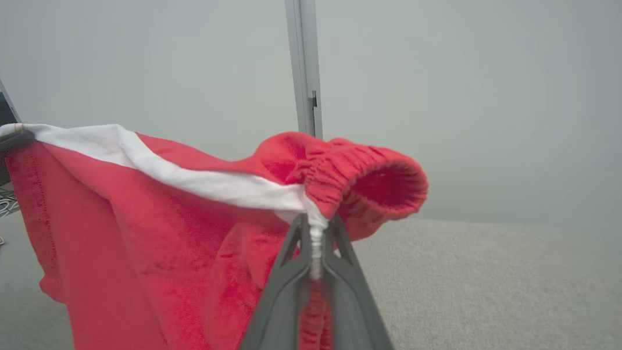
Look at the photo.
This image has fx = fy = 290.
### How far back from the lens is pixel column 498, row 80 in cm?
53.5 centimetres

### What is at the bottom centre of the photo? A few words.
Grey gripper jaws

### Camera distance of the garment at column 172, row 236 in cm?
15.0 centimetres

### How far off is pixel column 568, row 339 from whoever took this picture in cm?
22.6 centimetres

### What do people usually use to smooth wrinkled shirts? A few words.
A hot iron

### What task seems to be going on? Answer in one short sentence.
Grippers are holding up and handling a piece of red and white clothing.

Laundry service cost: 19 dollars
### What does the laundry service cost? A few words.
19 dollars

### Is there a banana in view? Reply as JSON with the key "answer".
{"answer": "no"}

